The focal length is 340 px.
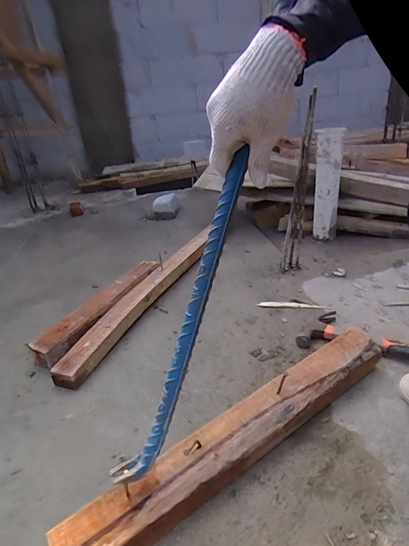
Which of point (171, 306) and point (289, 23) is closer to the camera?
point (289, 23)

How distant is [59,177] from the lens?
2369 millimetres

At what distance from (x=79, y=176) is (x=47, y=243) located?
1233 millimetres

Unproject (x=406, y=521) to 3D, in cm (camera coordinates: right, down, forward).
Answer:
(25.1, 30.9, 42.2)

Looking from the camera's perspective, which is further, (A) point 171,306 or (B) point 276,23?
(A) point 171,306

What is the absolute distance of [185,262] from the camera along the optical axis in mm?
1050

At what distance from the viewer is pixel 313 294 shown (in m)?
0.87

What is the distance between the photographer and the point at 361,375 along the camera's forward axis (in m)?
0.61

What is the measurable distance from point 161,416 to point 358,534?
28.0cm

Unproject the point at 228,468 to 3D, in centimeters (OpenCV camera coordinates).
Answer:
(3.3, 27.0, 46.8)

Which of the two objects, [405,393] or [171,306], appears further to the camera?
[171,306]

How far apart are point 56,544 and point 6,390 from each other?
38.9cm

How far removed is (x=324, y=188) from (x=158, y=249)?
0.64 m

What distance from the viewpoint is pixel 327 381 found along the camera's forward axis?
56.5cm

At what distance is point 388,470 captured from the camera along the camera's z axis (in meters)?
0.48

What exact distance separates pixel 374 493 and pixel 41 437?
52.7 cm

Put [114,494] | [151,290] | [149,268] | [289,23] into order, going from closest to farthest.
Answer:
[289,23], [114,494], [151,290], [149,268]

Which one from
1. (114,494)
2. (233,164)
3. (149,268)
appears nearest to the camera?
(233,164)

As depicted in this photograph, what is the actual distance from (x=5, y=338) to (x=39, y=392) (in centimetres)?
27.0

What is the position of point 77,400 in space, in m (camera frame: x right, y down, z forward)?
(-0.247, 0.247, 0.657)

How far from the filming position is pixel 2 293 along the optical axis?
3.514 ft

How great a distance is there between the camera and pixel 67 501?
48.3cm

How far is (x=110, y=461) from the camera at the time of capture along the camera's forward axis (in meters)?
0.53
